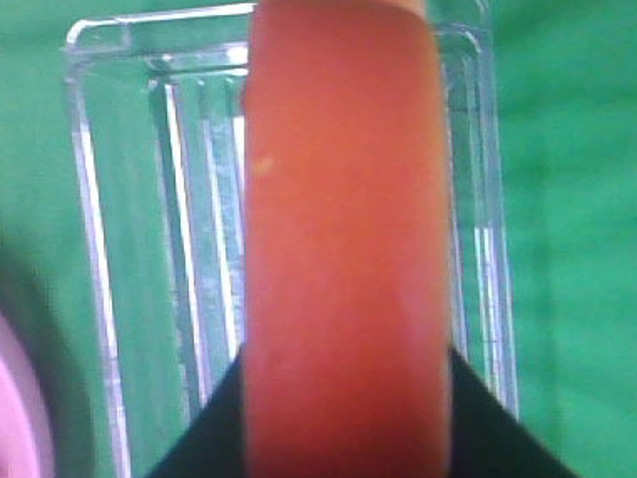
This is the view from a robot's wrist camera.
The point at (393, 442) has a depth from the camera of 3.0 inches.
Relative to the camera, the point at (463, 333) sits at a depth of 12.0 inches.
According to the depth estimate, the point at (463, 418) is 3.6 inches from the camera.
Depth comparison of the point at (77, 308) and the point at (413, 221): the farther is the point at (77, 308).
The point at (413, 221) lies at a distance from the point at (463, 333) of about 9.3 inches.
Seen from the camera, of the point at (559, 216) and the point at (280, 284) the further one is the point at (559, 216).
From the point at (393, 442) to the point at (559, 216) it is 9.2 inches.
